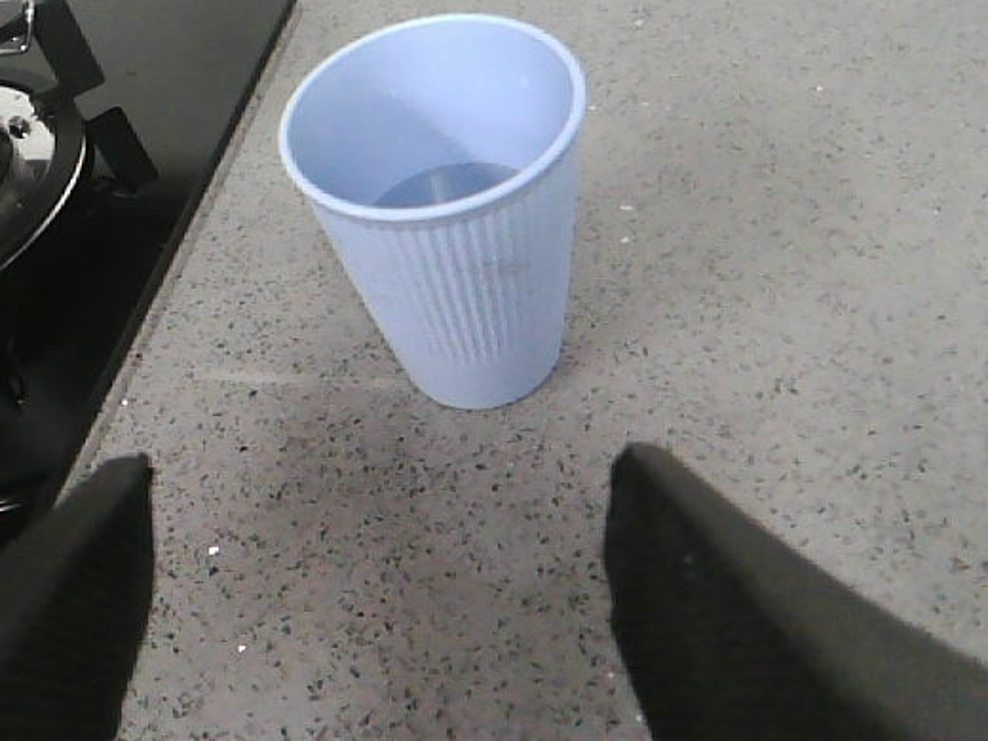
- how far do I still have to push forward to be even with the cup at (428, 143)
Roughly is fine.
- About 7 inches, forward only.
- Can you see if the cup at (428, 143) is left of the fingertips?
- no
